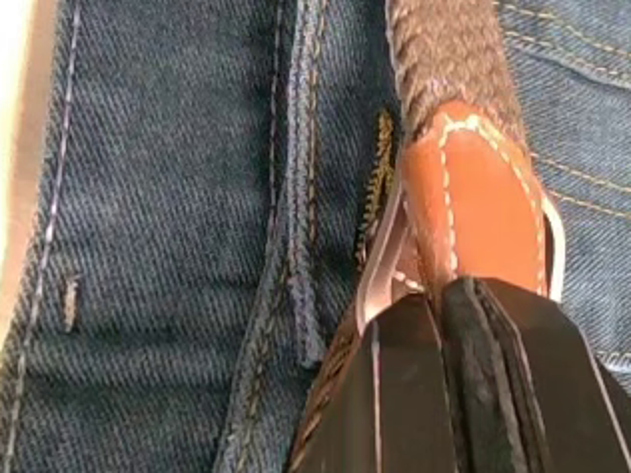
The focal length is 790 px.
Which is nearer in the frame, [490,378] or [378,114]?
[490,378]

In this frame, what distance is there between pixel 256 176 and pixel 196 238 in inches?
0.53

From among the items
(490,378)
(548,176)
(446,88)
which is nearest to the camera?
(490,378)

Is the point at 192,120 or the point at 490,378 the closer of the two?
the point at 490,378

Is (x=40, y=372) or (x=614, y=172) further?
(x=614, y=172)

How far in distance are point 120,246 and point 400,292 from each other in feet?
0.137

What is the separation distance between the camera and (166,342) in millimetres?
116

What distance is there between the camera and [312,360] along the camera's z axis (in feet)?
0.381

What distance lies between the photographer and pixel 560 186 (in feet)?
0.476

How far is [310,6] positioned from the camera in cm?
12.4

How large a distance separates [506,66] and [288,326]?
5.2 centimetres

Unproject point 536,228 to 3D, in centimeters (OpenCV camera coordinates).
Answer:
(2.8, -0.1, 9.9)

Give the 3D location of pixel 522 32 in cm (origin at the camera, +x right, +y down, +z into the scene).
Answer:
(4.0, -4.0, 15.1)

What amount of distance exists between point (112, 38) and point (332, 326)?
0.056m

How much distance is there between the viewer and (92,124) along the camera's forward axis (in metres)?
0.121

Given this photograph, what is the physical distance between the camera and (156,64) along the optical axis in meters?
0.126

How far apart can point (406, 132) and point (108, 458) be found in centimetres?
6.1

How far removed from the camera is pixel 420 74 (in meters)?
0.106

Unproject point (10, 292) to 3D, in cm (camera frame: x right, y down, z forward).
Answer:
(-4.6, 0.9, 12.3)

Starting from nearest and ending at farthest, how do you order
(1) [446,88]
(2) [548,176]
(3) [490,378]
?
1. (3) [490,378]
2. (1) [446,88]
3. (2) [548,176]

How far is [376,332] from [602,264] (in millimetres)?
82

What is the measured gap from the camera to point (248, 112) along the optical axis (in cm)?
12.6

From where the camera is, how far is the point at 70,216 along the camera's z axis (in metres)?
0.117
